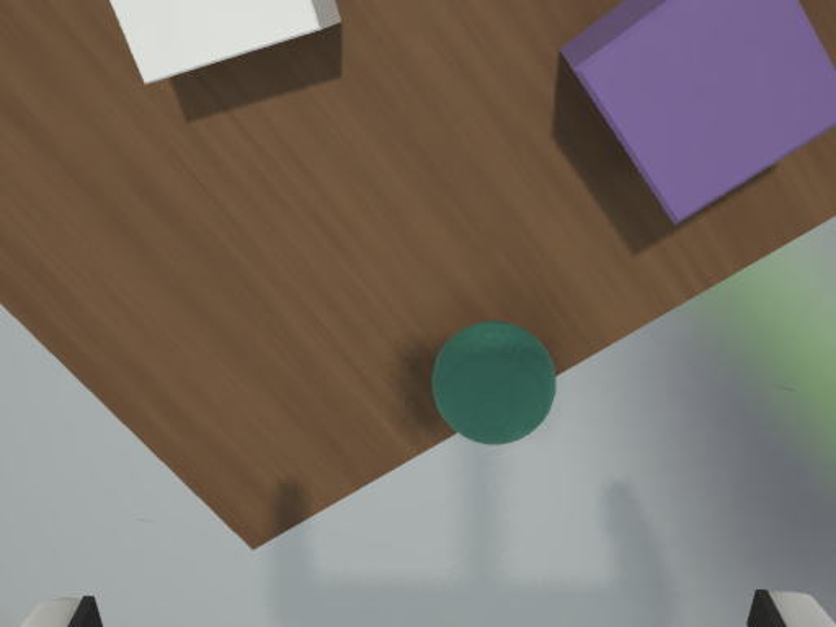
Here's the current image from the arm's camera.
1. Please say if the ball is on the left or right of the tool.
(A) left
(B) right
B
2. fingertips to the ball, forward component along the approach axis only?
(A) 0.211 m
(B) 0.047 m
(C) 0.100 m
C
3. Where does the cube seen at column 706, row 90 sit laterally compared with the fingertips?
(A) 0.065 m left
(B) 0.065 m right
B
